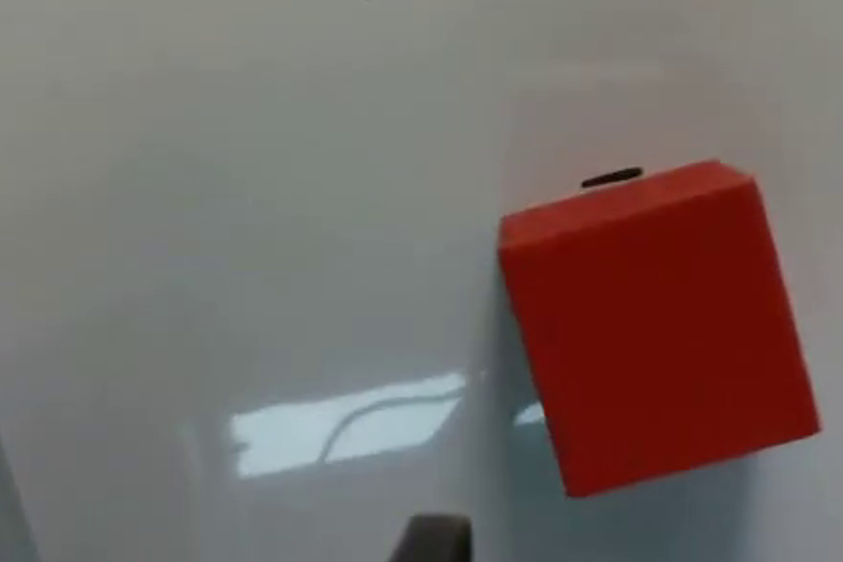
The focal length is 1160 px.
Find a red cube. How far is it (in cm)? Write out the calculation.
Location: (648, 294)
Opposite edges: (530, 359), (783, 291)
Apparent size = sqrt((783 - 530)**2 + (359 - 291)**2) = 262 px
Actual size ~ 4.8 cm
Distance from the camera = focal length * actual size / apparent size = 1160 * 4.8 / 262 = 21.3 cm
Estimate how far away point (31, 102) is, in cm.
26.0
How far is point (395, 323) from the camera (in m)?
0.268
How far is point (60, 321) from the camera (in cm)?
26.7
